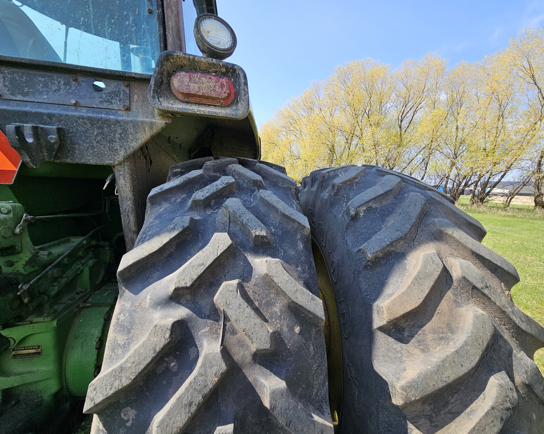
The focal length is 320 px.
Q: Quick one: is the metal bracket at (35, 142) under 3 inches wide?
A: Nope.
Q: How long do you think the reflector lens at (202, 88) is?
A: About 6.0 inches.
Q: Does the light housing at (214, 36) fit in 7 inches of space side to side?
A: Yep.
